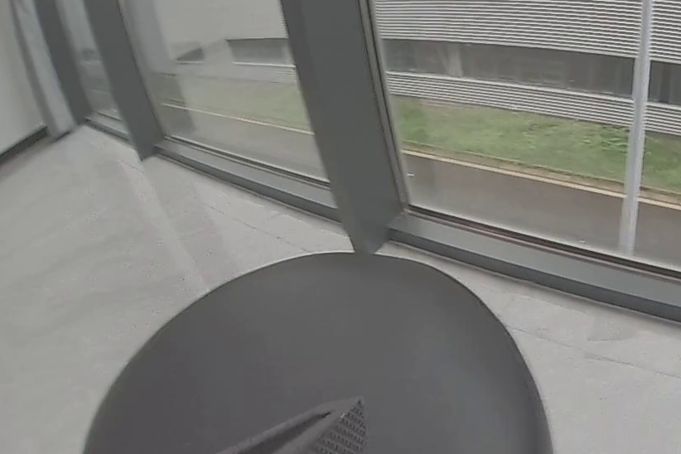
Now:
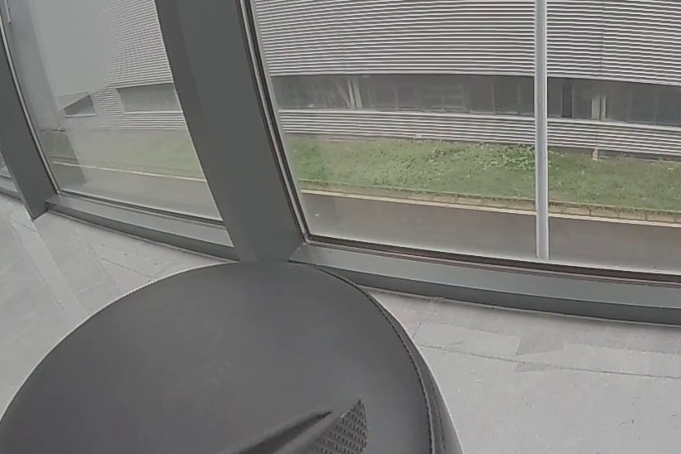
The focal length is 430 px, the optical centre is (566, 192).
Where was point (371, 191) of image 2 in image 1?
[464, 158]
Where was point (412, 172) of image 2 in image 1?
[506, 144]
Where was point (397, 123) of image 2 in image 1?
[495, 95]
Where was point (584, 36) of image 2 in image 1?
out of view
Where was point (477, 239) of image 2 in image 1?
[563, 215]
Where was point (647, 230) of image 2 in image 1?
out of view
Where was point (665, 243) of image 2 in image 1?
out of view
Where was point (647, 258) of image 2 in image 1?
out of view
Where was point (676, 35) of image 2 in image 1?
out of view
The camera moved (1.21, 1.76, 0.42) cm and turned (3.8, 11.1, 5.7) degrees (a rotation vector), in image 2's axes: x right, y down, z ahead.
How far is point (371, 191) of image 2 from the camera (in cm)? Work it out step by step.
In image 1: (464, 158)
Lens distortion: too large to triangulate
Depth ≈ 83.9 cm
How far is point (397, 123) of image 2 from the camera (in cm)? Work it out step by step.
In image 1: (495, 95)
Lens distortion: too large to triangulate
Depth ≈ 75.3 cm
